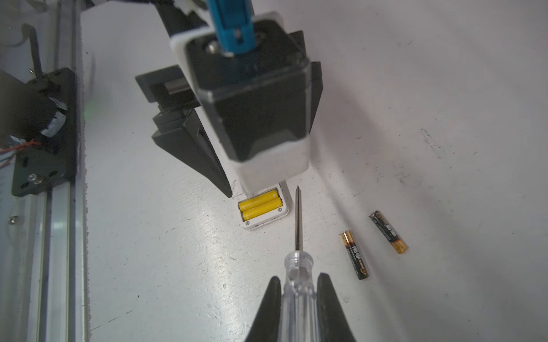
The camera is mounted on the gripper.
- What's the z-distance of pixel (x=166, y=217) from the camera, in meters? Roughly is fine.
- 0.22 m, roughly.
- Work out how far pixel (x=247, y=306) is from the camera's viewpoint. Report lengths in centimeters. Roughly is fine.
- 18 cm from the camera.
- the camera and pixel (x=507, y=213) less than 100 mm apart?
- no
